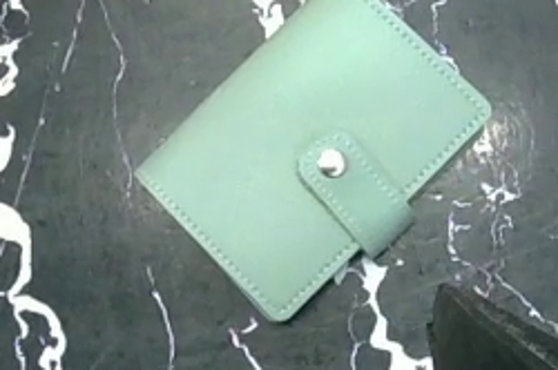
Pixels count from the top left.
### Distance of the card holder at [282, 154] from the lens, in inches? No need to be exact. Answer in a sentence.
The card holder at [282, 154] appears at a camera distance of 12 in.

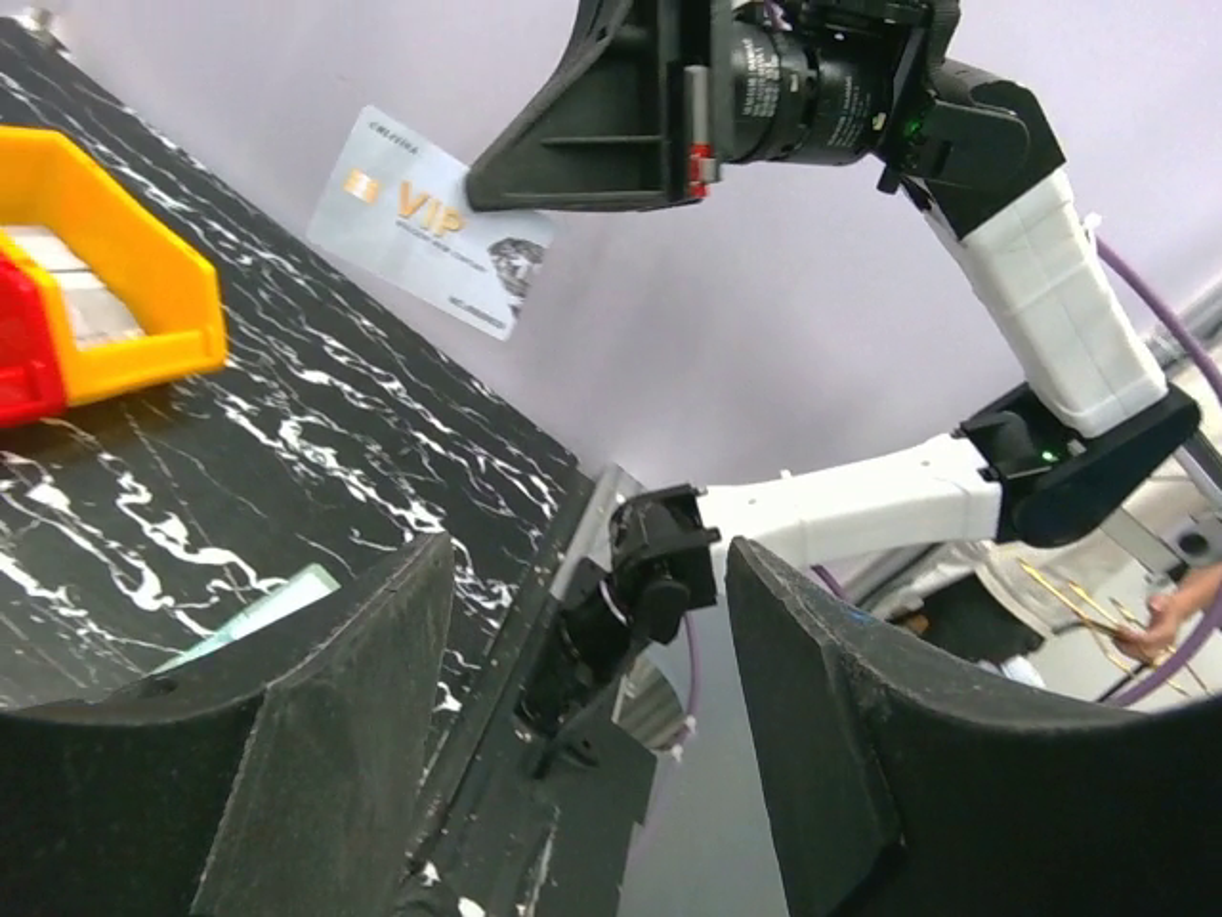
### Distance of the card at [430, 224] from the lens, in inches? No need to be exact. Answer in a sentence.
The card at [430, 224] appears at a camera distance of 11 in.

